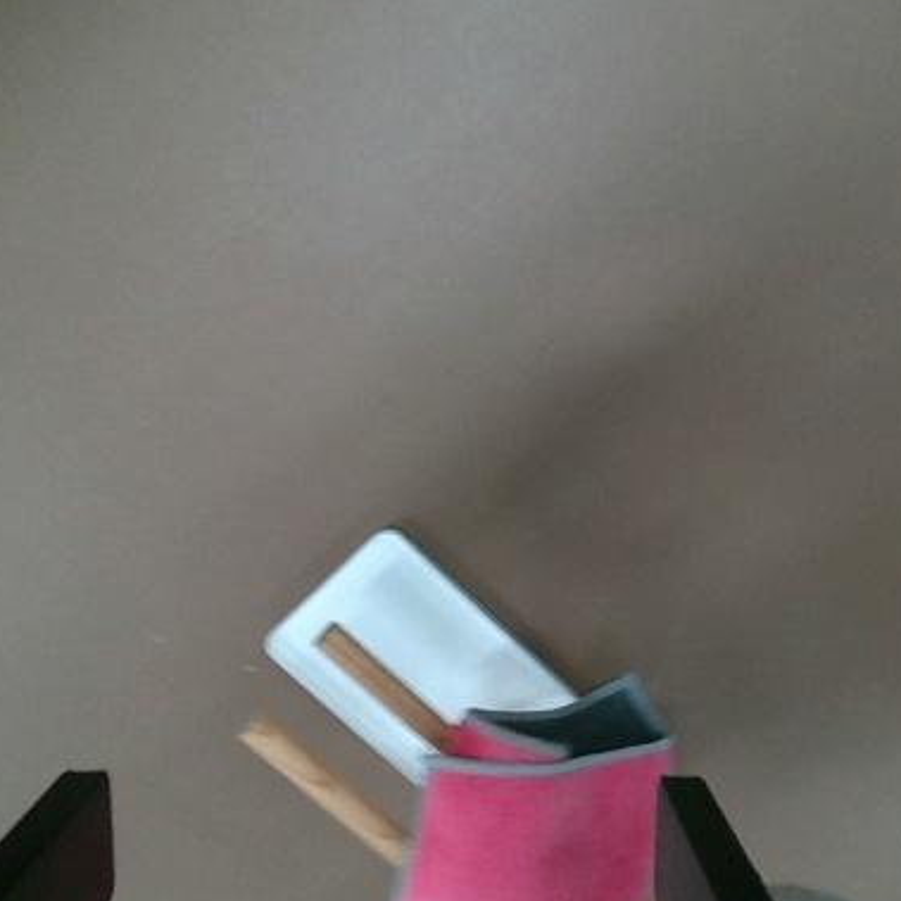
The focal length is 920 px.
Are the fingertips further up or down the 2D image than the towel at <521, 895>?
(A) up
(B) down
A
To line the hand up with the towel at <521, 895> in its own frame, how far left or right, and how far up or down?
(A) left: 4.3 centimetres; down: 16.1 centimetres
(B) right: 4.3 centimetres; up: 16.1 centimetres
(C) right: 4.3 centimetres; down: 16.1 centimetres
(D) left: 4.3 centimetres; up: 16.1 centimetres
C
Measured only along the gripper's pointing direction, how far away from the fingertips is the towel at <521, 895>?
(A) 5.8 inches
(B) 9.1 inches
B
